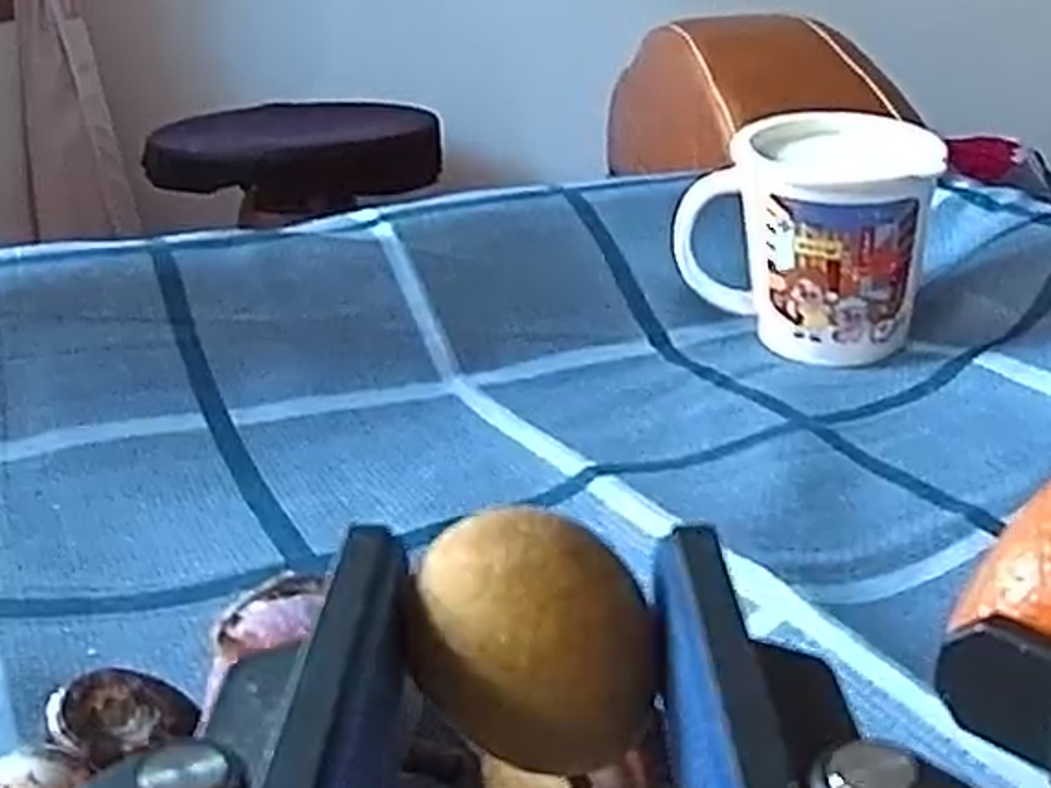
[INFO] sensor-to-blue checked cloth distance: 0.375m.
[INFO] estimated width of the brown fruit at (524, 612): 0.028m.
